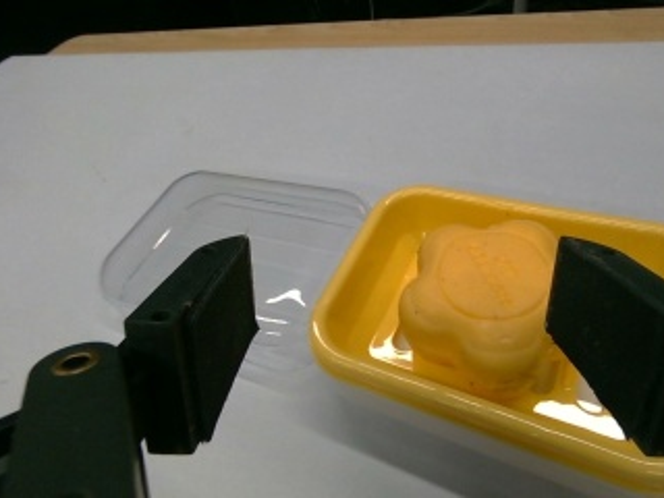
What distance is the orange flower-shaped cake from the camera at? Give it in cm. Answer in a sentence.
The z-distance from the camera to the orange flower-shaped cake is 14.3 cm.
